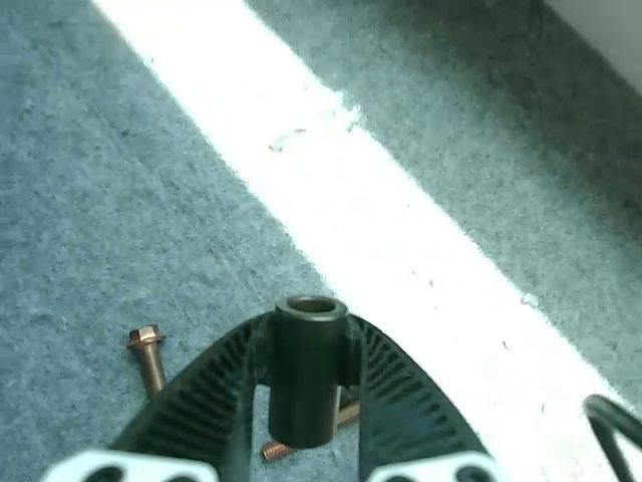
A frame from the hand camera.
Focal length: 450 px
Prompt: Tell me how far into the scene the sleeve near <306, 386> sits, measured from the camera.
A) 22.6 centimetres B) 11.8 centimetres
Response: B

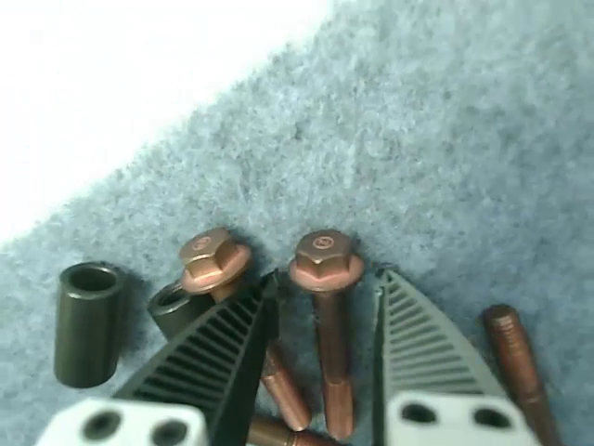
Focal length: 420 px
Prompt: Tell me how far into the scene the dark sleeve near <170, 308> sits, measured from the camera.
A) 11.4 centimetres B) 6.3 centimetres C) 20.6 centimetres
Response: A

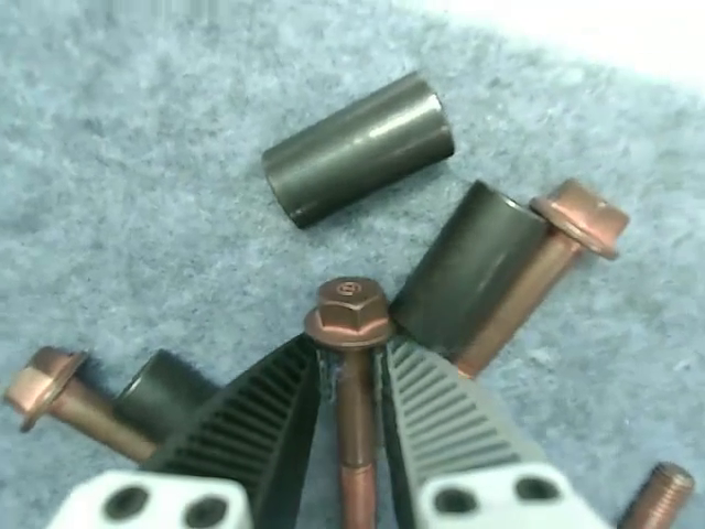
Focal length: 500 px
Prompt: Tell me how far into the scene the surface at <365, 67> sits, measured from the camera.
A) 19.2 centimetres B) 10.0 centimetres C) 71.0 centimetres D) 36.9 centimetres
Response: B

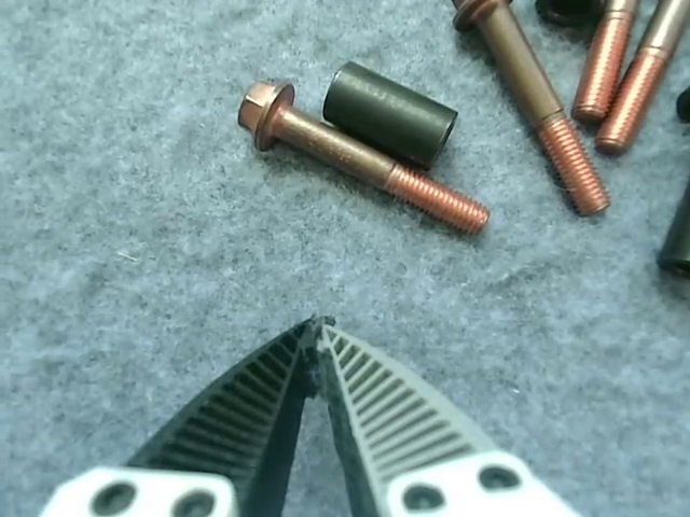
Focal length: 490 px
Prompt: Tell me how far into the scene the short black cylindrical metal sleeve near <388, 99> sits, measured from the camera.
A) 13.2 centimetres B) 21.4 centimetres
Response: A

